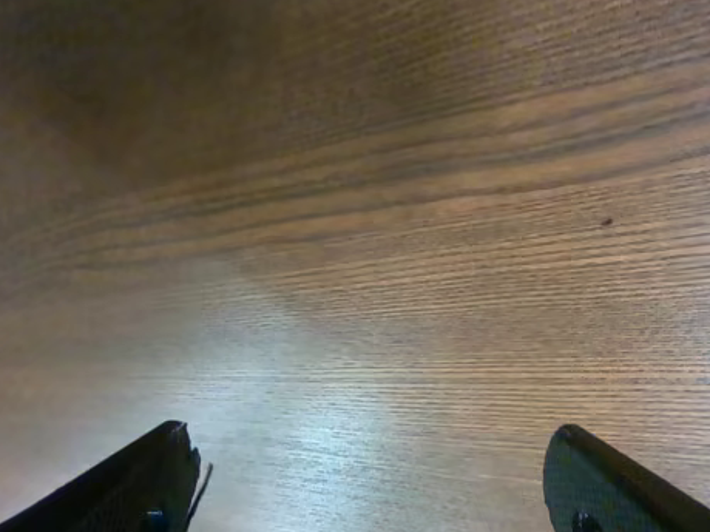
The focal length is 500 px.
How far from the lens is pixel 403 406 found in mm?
220

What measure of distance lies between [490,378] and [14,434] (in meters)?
0.42

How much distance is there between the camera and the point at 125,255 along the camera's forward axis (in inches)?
11.02

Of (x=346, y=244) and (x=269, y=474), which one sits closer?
(x=346, y=244)

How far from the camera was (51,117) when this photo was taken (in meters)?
0.27

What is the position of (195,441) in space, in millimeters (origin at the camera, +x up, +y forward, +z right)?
(-107, 306, -97)

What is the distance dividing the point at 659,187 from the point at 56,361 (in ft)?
1.23

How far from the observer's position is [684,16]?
132 mm

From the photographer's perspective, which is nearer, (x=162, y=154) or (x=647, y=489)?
(x=647, y=489)

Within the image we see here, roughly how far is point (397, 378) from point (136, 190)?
0.533 ft

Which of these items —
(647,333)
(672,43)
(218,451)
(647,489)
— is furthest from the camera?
(218,451)

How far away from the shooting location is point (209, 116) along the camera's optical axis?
8.70 inches

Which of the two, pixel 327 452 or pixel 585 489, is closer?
pixel 585 489

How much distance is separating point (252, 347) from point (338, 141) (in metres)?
0.12

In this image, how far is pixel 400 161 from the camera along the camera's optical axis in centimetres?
18.5

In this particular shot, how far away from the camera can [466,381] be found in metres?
0.20

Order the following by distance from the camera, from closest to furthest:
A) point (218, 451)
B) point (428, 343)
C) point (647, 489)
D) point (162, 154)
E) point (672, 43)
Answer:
1. point (647, 489)
2. point (672, 43)
3. point (428, 343)
4. point (162, 154)
5. point (218, 451)

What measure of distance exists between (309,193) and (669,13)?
13.5 centimetres

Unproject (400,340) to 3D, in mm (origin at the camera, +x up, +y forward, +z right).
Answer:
(-31, 210, 19)

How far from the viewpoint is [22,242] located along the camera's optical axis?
1.072 ft

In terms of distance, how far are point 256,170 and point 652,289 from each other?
15.8 centimetres

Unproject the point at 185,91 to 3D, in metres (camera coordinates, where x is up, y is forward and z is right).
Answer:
(0.077, 0.223, -0.075)

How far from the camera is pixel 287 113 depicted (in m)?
0.20
